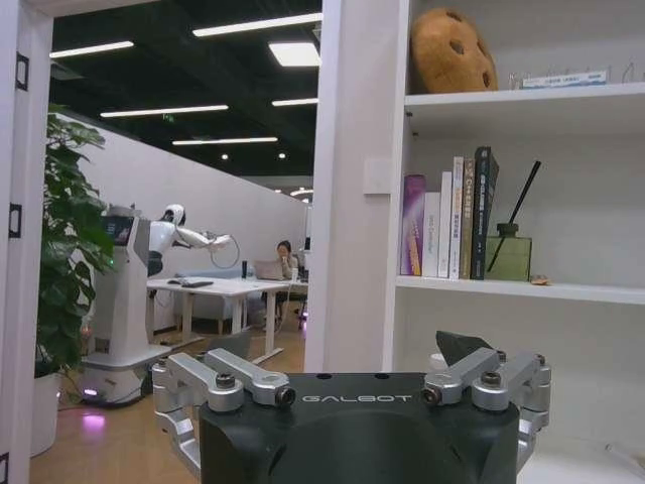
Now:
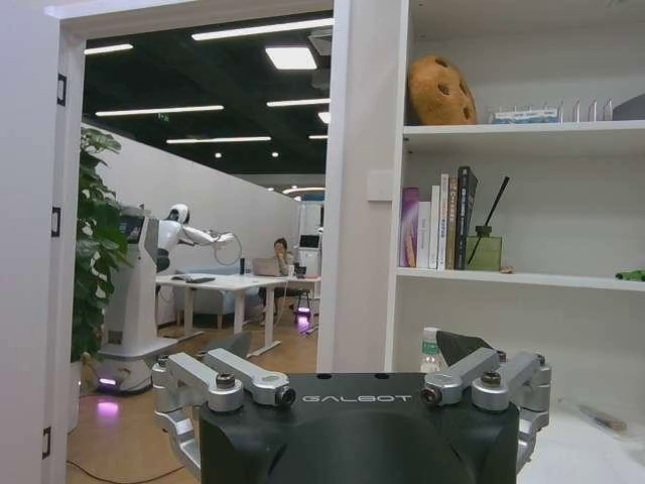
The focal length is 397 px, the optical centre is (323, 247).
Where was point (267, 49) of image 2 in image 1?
[271, 46]
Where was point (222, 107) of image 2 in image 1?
[226, 107]
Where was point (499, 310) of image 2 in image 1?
[526, 328]
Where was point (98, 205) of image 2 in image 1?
[75, 203]
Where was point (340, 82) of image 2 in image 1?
[331, 48]
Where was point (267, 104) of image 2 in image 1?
[273, 103]
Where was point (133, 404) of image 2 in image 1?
[119, 418]
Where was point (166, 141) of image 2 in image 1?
[172, 143]
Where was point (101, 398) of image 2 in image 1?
[86, 411]
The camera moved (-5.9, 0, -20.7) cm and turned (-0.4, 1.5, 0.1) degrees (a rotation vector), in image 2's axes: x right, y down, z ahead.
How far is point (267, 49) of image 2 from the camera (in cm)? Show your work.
Same point in image 1: (271, 46)
Lens distortion: small
Corrected for the turn = (271, 46) rotated by (0.4, -1.5, -0.1) degrees = (260, 42)
Shift in x = 260 - 267 = -7 px, too small to triangulate
Estimated depth ≈ 506.3 cm
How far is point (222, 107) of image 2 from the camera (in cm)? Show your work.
Same point in image 1: (226, 107)
Lens distortion: small
Corrected for the turn = (226, 107) rotated by (0.4, -1.5, -0.1) degrees = (214, 103)
Shift in x = 214 - 222 = -8 px, too small to triangulate
Estimated depth ≈ 654.1 cm
